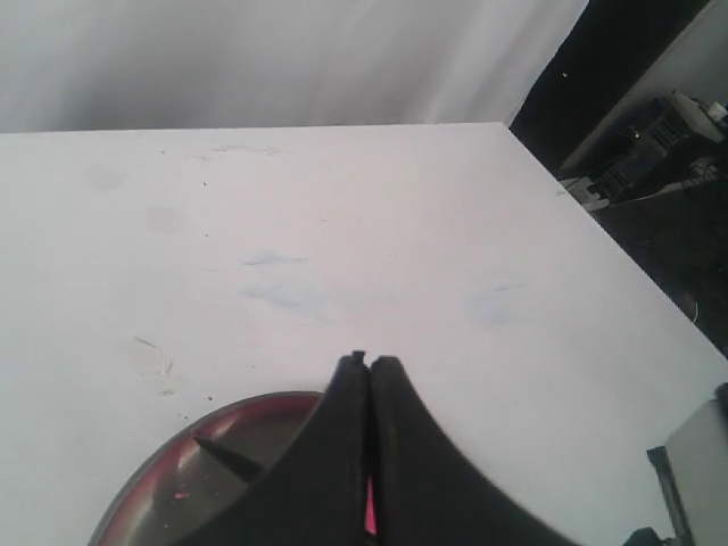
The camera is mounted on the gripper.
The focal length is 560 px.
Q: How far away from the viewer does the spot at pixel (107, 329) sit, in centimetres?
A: That's 38.0 centimetres.
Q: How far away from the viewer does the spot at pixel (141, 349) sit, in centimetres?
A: That's 38.0 centimetres.
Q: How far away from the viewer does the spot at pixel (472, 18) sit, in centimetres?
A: That's 77.9 centimetres.
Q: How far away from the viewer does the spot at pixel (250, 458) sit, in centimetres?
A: That's 35.5 centimetres.
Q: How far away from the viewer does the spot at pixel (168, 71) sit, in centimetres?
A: That's 58.1 centimetres.
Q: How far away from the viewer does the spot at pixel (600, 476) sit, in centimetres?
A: That's 47.9 centimetres.
